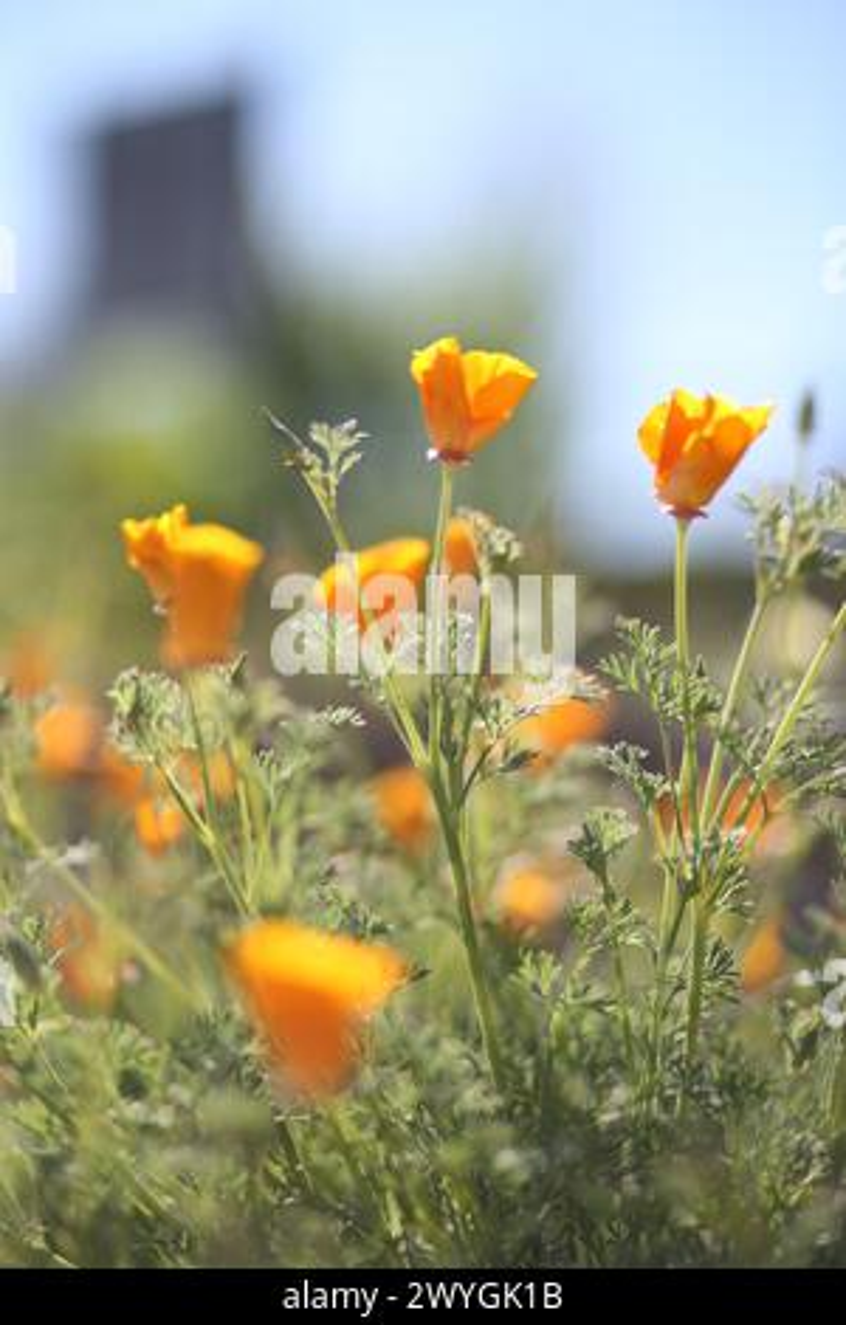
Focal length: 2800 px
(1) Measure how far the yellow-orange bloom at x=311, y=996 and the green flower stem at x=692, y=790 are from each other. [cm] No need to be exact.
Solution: 17 cm
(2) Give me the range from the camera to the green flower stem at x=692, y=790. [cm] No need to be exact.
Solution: 83 cm
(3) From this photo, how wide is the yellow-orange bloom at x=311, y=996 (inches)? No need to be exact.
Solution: 2 in
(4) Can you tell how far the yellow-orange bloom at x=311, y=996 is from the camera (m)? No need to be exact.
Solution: 0.71 m
